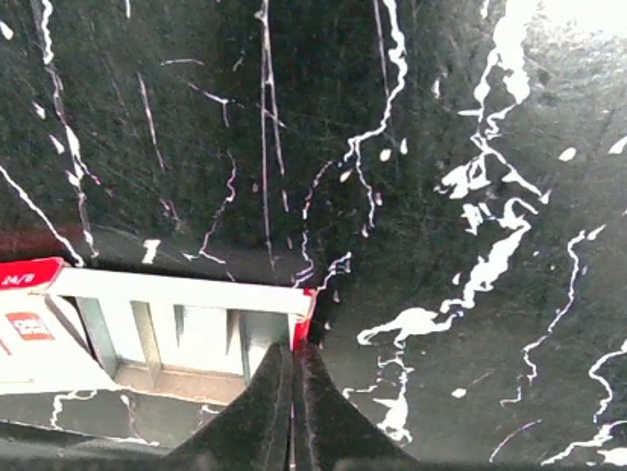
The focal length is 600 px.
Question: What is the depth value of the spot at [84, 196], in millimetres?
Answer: Estimated at 125 mm.

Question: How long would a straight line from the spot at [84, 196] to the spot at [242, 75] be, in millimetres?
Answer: Close to 46 mm.

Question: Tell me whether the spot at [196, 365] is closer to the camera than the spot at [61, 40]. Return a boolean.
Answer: False

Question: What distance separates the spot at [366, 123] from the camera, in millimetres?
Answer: Close to 107 mm.

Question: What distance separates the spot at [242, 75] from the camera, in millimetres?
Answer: That's 103 mm.

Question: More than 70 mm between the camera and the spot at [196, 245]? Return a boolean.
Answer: True

